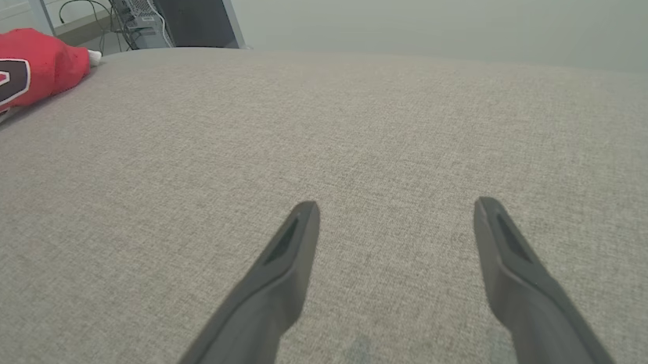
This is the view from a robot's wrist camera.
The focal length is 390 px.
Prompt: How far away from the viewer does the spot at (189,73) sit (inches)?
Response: 16.6 in.

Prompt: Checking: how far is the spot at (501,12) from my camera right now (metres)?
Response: I'd say 0.549 m.

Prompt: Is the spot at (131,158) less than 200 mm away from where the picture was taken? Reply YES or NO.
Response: NO

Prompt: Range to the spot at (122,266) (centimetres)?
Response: Depth: 19.8 cm.

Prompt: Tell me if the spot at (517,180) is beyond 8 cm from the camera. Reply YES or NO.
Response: YES

